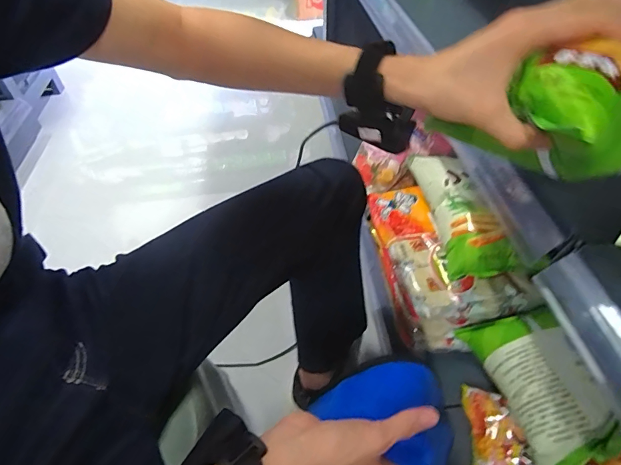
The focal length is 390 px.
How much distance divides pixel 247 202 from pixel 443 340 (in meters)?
0.414

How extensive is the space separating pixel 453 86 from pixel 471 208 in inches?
14.78

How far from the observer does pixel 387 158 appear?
91.9 centimetres

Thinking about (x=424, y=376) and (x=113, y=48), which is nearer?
(x=113, y=48)

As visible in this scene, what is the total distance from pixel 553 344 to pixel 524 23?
1.463 ft

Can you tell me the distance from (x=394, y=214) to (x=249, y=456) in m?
0.568

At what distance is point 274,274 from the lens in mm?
517

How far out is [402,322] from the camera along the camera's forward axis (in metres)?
0.699

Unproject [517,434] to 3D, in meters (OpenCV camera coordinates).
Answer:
(0.297, 0.291, 0.580)

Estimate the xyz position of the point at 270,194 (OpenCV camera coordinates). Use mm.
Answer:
(-56, -53, 527)

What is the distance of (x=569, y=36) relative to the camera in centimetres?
27.1

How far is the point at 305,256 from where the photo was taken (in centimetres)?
52.4

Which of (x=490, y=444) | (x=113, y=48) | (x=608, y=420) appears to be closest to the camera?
(x=113, y=48)

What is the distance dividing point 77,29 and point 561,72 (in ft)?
1.121

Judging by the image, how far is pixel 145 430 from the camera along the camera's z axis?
0.379m

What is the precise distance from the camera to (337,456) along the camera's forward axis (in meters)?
0.305

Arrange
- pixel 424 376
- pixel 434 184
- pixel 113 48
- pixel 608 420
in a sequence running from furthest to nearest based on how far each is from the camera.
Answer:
pixel 434 184 > pixel 608 420 > pixel 424 376 > pixel 113 48

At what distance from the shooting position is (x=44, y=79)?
5.621 ft

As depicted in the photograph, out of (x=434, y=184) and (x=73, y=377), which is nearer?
(x=73, y=377)

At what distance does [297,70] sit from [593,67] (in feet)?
0.716

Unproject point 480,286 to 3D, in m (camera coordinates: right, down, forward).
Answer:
(0.280, 0.089, 0.663)

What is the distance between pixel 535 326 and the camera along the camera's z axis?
588mm

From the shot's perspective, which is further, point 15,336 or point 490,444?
point 490,444
